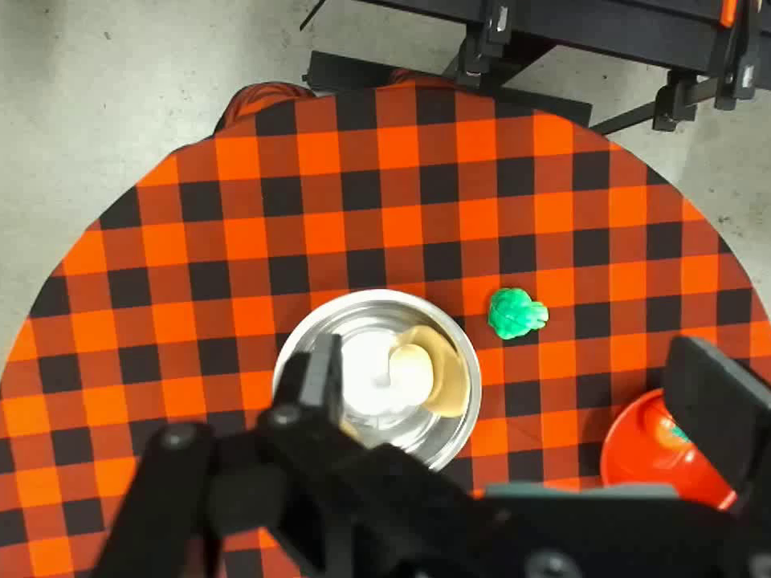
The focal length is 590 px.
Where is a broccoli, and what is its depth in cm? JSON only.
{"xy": [516, 313], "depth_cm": 61.8}
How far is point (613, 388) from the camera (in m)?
0.67
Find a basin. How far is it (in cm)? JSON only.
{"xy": [325, 311], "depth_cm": 56.8}
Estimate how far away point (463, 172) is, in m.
0.62
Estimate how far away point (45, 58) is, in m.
1.25
